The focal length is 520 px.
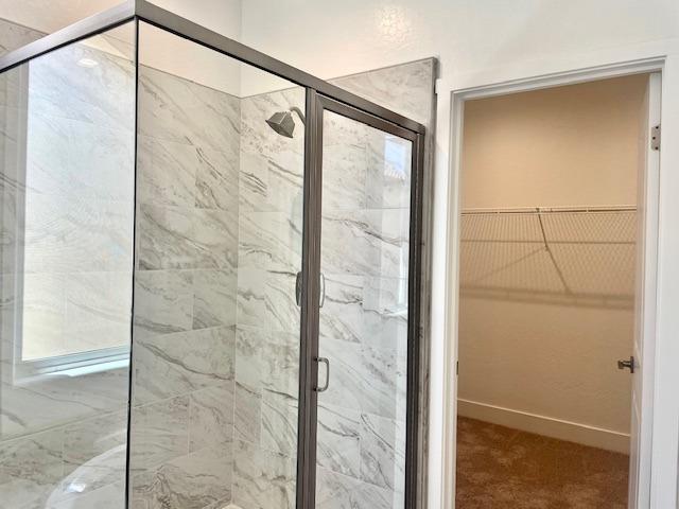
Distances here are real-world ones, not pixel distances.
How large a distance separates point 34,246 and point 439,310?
5.05ft

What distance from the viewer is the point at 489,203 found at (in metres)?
4.16

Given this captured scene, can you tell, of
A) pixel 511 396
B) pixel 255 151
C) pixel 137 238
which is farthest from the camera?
pixel 511 396

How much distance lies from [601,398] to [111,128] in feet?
11.8

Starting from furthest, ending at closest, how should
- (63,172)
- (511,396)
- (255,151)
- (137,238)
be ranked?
(511,396), (255,151), (63,172), (137,238)

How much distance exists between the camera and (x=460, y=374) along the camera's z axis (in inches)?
173

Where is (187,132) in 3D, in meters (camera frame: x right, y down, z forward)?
(-0.54, -0.44, 1.84)

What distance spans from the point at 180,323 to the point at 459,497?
2.07 m

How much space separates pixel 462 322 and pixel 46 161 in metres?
3.40

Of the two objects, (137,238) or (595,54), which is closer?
(137,238)

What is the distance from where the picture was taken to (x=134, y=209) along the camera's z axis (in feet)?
4.40

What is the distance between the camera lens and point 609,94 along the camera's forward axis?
3627 mm

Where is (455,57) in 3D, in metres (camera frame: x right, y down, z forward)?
(0.48, -0.81, 2.12)

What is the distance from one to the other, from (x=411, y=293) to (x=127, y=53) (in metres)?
1.40

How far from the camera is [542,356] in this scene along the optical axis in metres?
3.92

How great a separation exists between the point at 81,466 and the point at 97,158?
1.04 m

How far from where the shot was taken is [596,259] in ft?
12.1

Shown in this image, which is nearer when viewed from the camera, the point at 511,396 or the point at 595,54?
the point at 595,54

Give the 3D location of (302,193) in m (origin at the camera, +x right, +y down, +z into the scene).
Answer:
(-0.12, -0.21, 1.75)

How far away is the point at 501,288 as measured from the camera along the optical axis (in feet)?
13.5

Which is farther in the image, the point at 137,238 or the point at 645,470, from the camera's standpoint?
the point at 645,470

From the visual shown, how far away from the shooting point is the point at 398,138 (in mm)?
2078

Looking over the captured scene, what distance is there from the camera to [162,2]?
2355mm
